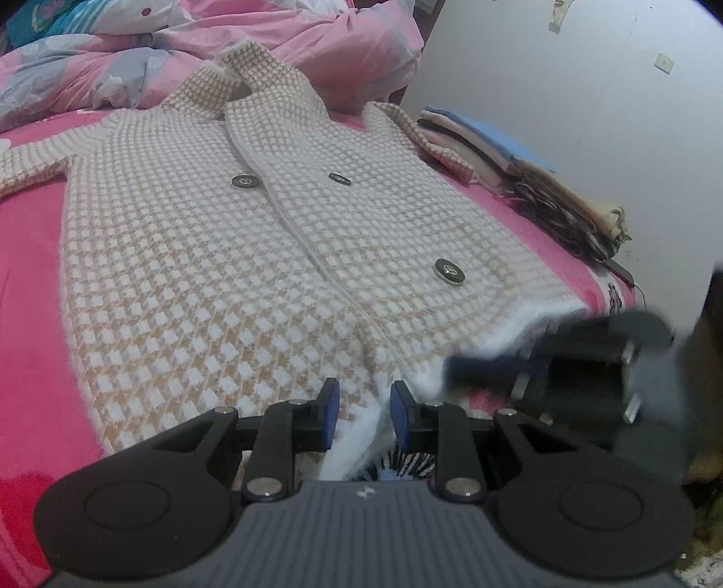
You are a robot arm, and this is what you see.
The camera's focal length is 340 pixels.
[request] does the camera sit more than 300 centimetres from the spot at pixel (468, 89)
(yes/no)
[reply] no
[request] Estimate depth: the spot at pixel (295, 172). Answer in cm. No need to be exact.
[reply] 33
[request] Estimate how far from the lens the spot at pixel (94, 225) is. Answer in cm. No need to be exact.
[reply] 18
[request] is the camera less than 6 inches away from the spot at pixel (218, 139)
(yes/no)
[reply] no
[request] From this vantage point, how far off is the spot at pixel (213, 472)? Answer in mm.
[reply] 66
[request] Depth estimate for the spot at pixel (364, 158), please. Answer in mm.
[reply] 416
